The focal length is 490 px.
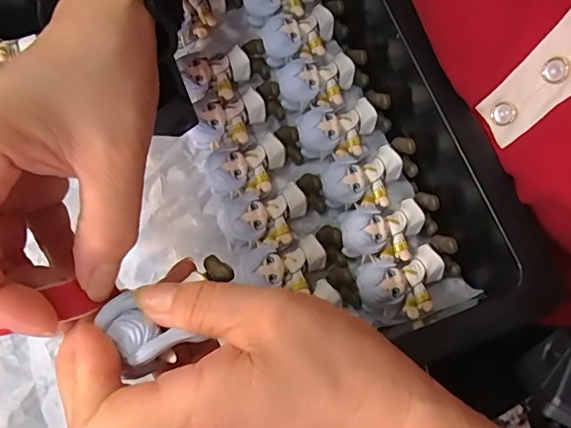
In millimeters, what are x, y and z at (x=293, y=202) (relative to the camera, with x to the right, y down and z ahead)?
(5, -7, 290)

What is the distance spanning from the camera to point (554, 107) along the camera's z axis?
22.7 cm

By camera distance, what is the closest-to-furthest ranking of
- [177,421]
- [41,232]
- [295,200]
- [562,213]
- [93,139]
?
[177,421] → [93,139] → [41,232] → [562,213] → [295,200]

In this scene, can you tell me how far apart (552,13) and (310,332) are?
0.588 ft

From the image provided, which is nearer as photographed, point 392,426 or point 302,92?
point 392,426

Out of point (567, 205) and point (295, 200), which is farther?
point (295, 200)

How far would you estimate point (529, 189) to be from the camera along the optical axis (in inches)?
9.32

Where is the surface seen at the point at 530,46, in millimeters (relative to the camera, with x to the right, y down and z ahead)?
(117, -80, 231)

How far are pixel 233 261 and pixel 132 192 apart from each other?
0.128 m

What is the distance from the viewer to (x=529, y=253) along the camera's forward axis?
0.235 m

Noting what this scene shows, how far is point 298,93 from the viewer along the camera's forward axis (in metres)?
0.306

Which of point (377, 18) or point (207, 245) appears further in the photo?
point (377, 18)

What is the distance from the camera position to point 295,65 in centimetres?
30.2

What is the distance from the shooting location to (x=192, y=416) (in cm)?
15.1

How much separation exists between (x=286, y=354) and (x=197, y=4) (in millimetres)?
251

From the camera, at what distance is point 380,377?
0.168 meters

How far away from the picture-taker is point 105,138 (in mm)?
173

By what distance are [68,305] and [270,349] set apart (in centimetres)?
7.6

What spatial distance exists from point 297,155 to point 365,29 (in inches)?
4.12

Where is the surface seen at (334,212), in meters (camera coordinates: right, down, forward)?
(0.031, -0.001, 0.306)

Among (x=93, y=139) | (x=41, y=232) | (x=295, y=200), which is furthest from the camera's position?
(x=295, y=200)

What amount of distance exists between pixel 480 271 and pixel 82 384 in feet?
0.743

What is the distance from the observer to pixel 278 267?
274 millimetres
